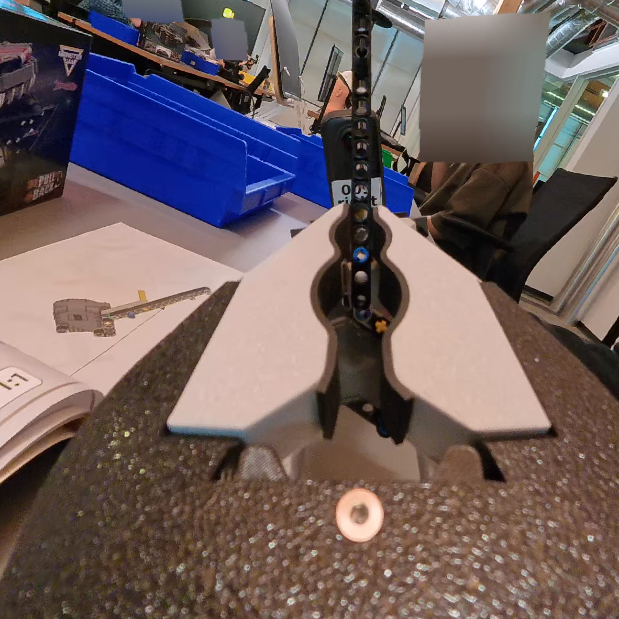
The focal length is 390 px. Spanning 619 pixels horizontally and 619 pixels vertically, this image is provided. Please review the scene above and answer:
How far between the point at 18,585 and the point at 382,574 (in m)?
0.044

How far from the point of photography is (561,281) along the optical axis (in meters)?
3.734

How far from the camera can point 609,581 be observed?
45mm

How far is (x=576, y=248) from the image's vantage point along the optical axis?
351.0cm

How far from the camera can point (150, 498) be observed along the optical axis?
64 mm

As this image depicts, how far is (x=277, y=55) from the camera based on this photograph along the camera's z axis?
0.996 meters

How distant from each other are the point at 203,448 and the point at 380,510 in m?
0.030

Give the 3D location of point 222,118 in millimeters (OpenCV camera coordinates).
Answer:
(-131, -295, 575)

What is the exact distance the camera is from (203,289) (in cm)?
32.0

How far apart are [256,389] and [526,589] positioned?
0.159 feet

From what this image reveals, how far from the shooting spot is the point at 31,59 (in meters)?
0.262

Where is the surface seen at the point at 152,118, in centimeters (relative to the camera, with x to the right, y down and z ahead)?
(-15.6, -19.6, 39.0)

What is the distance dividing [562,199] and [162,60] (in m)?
2.774

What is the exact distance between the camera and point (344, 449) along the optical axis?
23.5cm

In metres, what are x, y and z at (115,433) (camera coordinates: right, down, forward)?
(-0.031, 0.019, 0.072)

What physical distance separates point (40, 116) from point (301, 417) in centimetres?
33.7

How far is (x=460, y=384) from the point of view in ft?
0.234

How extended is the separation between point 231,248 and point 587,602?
0.389 meters
